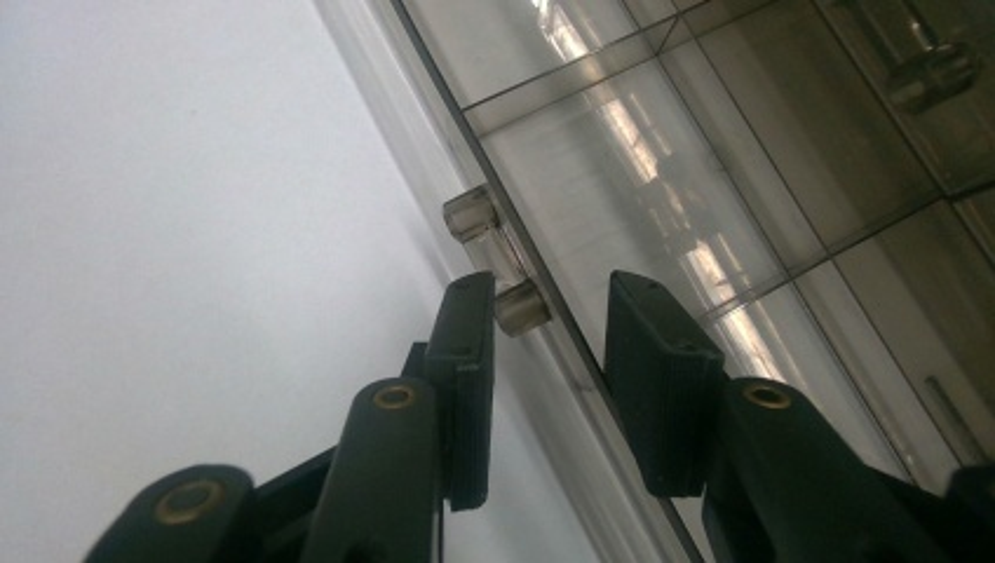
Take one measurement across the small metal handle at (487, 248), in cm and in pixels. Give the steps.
Physical size ≈ 2.9 cm
Endpoints: (461, 195), (529, 329)
Size in the image = √((529 - 461)² + (329 - 195)²) = 150 px
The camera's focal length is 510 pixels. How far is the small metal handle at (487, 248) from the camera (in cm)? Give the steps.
Depth = focal length × physical size / size in the image = 510 × 2.9 / 150 = 9.9 cm
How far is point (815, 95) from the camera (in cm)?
15.0
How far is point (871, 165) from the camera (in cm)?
14.7
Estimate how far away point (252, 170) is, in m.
0.13
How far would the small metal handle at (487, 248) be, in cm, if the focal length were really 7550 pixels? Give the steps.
Depth = focal length × physical size / size in the image = 7550 × 2.9 / 150 = 146.0 cm
